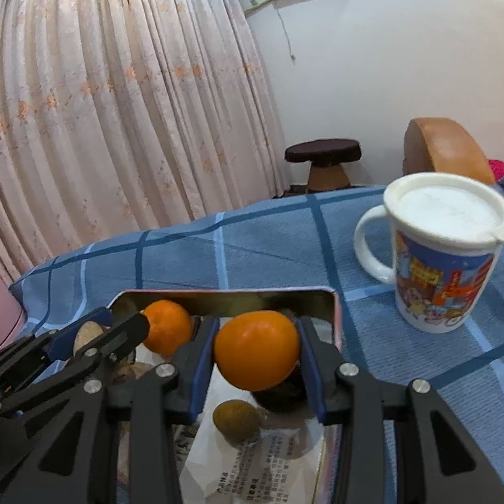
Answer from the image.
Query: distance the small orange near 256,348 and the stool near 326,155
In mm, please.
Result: 1857
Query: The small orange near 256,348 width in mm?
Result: 38
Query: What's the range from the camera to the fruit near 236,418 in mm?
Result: 120
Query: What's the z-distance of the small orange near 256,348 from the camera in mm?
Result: 96
